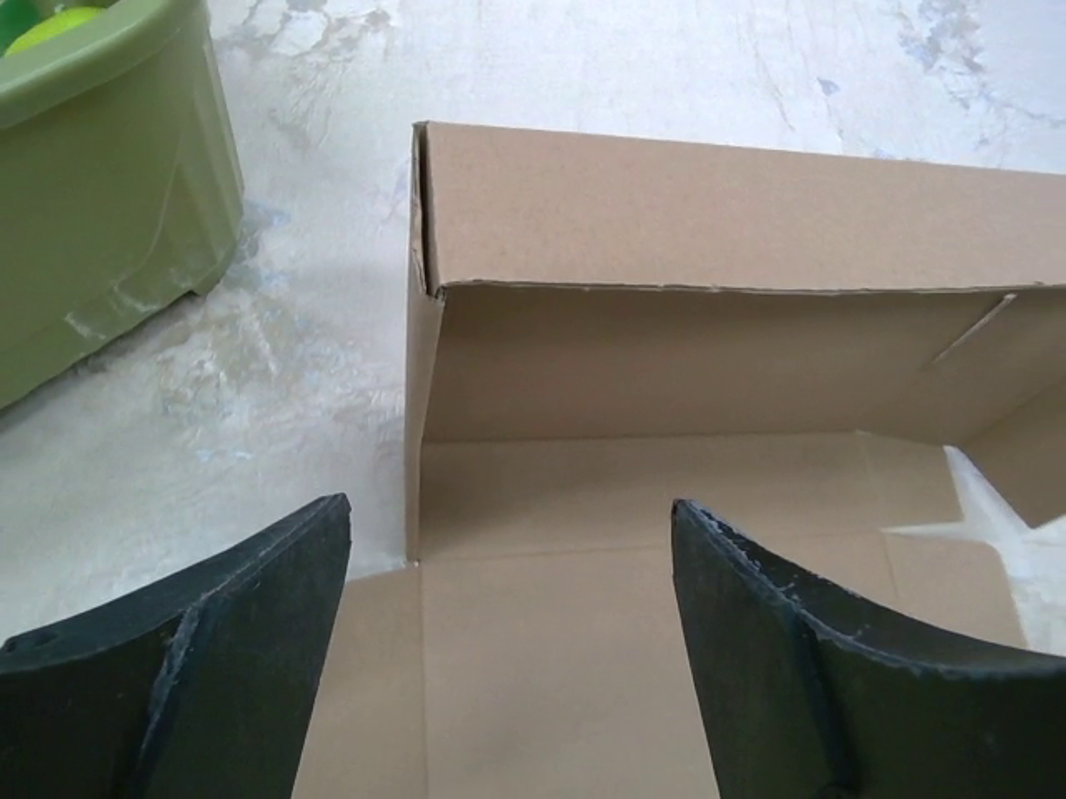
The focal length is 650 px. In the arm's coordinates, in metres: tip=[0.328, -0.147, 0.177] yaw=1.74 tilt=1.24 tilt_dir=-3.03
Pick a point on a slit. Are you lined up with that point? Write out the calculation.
Slit: at (973, 328)
Spot straight below the gripper: (455, 591)
Error right in the picture ≈ 0.213 m
Error up in the picture ≈ 0.105 m
Picture right, in the arm's axes = (cos(yaw), sin(yaw)) = (cos(1.74), sin(1.74)) = (-0.168, 0.986)
Picture up, in the arm's axes = (-sin(yaw), cos(yaw)) = (-0.986, -0.168)
Move = error right · picture right + error up · picture up = 0.213 · (-0.168, 0.986) + 0.105 · (-0.986, -0.168) = (-0.139, 0.192) m
Goal = tip + move = (0.328, -0.147) + (-0.139, 0.192) = (0.189, 0.045) m
Distance to move = √((-0.139)² + 0.192²) = 0.237 m
Lined up (within 0.02 m)? 0.237 ≥ 0.02, so no
